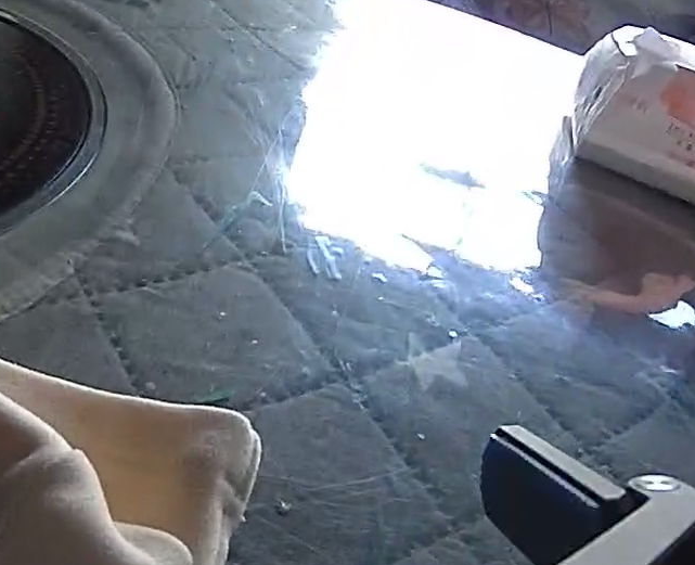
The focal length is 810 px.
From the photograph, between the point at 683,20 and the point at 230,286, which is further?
the point at 683,20

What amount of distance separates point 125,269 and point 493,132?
0.733ft

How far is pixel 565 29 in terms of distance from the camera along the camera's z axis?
169.6 centimetres

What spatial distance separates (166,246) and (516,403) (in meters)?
0.115

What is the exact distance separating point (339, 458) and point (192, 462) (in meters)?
0.049

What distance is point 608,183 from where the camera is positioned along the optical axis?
1.255ft

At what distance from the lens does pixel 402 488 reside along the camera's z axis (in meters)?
0.193

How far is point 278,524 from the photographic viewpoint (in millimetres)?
173

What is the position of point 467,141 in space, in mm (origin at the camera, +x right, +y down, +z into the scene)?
(57, -65, 370)

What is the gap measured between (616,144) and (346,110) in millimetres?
137

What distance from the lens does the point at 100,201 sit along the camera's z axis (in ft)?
0.819

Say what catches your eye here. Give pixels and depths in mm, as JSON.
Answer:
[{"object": "plastic-wrapped tissue pack", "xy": [693, 139], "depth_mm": 373}, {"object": "garment", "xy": [48, 464], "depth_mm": 137}]

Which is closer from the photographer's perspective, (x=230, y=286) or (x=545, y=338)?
(x=230, y=286)

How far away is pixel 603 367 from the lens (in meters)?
0.258

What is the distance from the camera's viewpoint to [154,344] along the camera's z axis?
206mm

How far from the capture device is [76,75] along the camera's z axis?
0.316 metres

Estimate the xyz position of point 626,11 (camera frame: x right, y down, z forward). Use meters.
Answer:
(0.648, -0.596, 1.677)
